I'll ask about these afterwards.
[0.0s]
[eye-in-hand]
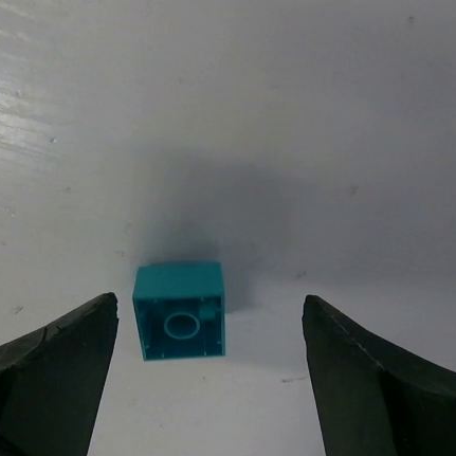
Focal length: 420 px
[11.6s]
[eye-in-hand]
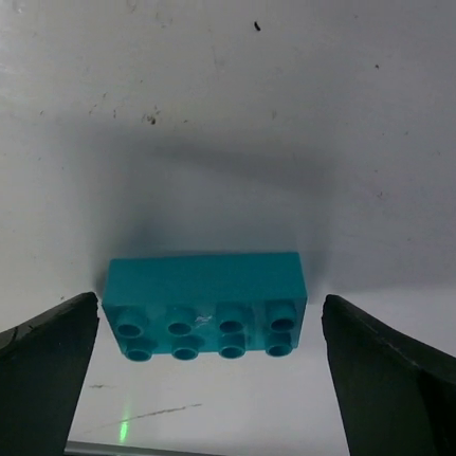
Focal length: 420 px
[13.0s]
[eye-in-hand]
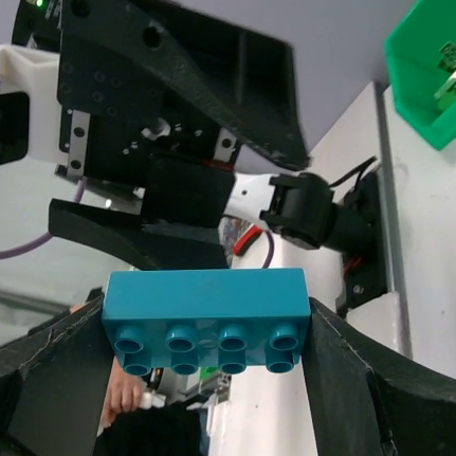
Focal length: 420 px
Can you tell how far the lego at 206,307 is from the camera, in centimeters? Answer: 12.8
